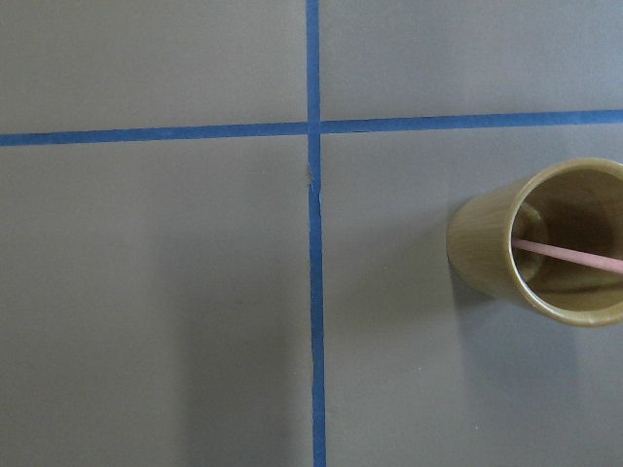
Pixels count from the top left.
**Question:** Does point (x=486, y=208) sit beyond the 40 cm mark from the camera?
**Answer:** no

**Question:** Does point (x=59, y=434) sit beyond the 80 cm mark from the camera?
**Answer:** no

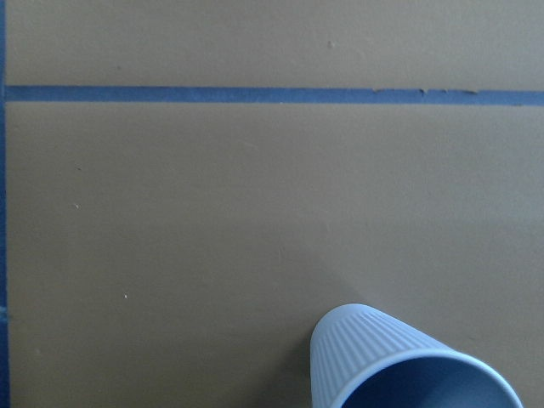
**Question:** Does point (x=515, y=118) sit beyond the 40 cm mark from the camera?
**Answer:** no

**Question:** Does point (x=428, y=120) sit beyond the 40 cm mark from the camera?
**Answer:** no

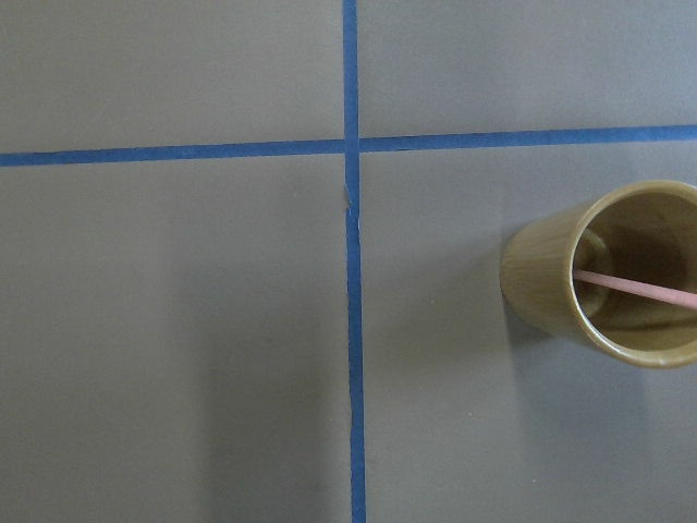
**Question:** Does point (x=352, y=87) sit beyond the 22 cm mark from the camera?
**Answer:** yes

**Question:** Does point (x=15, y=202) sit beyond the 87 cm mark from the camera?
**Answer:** no

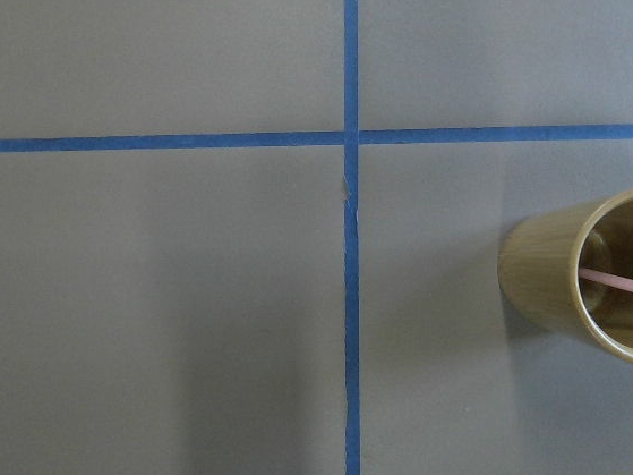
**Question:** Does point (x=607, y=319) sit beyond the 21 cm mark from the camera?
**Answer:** yes

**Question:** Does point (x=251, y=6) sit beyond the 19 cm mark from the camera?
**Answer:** yes

